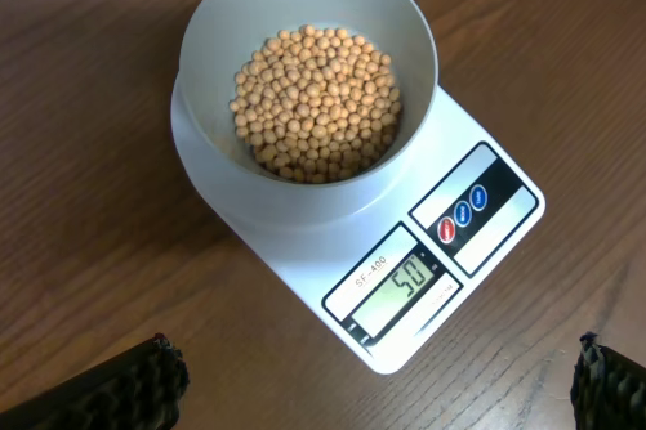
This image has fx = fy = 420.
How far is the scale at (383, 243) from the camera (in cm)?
22.5
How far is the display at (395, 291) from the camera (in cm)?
24.3
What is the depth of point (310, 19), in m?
0.239
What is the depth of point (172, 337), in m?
0.250
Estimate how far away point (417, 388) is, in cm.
25.6
